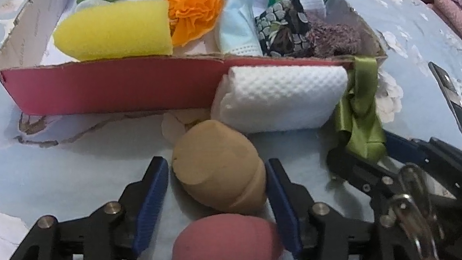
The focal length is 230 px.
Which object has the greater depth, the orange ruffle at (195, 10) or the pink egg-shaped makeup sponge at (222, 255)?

orange ruffle

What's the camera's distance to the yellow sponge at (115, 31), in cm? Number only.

9.4

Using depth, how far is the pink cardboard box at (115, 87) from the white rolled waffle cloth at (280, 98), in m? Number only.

0.085

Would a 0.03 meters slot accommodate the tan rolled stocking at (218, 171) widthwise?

no

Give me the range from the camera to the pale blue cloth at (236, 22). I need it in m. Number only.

0.136

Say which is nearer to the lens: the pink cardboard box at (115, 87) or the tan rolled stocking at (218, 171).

tan rolled stocking

